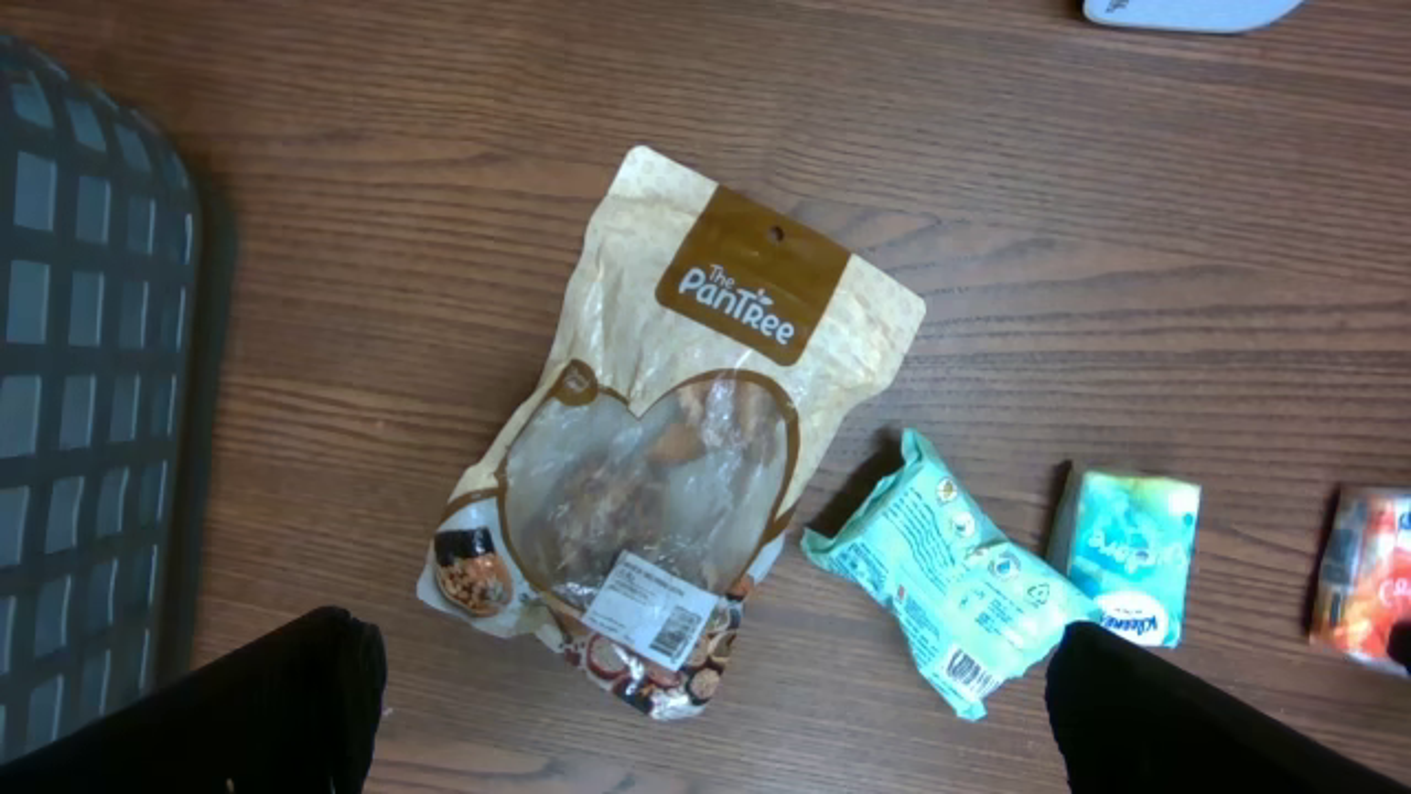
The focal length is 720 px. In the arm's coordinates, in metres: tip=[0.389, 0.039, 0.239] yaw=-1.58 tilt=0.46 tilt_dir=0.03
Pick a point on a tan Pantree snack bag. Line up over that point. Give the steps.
Tan Pantree snack bag: pixel (737, 329)
Spot straight below the gripper: (713, 477)
Error right in the image ≈ 0.009 m
Error up in the image ≈ 0.063 m
Image right, in the arm's axes = (cos(yaw), sin(yaw)) = (cos(-1.58), sin(-1.58)) = (-0.009, -1.000)
Image up, in the arm's axes = (-sin(yaw), cos(yaw)) = (1.000, -0.009)
Move = error right * image right + error up * image up = 0.009 * (-0.009, -1.000) + 0.063 * (1.000, -0.009) = (0.063, -0.010) m
Goal = tip + move = (0.389, 0.039) + (0.063, -0.010) = (0.452, 0.029) m
Distance to move = sqrt(0.063^2 + (-0.010)^2) = 0.064 m
Already lined up (within 0.02 m)? 0.064 >= 0.02, so no
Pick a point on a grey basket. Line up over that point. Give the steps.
Grey basket: pixel (100, 219)
Spot straight below the gripper: (713, 477)
Error right in the image ≈ -0.216 m
Error up in the image ≈ 0.094 m
Image right, in the arm's axes = (cos(yaw), sin(yaw)) = (cos(-1.58), sin(-1.58)) = (-0.009, -1.000)
Image up, in the arm's axes = (-sin(yaw), cos(yaw)) = (1.000, -0.009)
Move = error right * image right + error up * image up = -0.216 * (-0.009, -1.000) + 0.094 * (1.000, -0.009) = (0.096, 0.215) m
Goal = tip + move = (0.389, 0.039) + (0.096, 0.215) = (0.485, 0.254) m
Distance to move = sqrt(0.096^2 + 0.215^2) = 0.235 m
Already lined up (within 0.02 m)? 0.235 >= 0.02, so no
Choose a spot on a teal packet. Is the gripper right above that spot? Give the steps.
Teal packet: pixel (977, 596)
Spot straight below the gripper: (713, 477)
Error right in the image ≈ 0.115 m
Error up in the image ≈ -0.050 m
Image right, in the arm's axes = (cos(yaw), sin(yaw)) = (cos(-1.58), sin(-1.58)) = (-0.009, -1.000)
Image up, in the arm's axes = (-sin(yaw), cos(yaw)) = (1.000, -0.009)
Move = error right * image right + error up * image up = 0.115 * (-0.009, -1.000) + (-0.050) * (1.000, -0.009) = (-0.051, -0.115) m
Goal = tip + move = (0.389, 0.039) + (-0.051, -0.115) = (0.338, -0.076) m
Distance to move = sqrt((-0.051)^2 + (-0.115)^2) = 0.126 m
Lined up (within 0.02 m)? 0.126 >= 0.02, so no
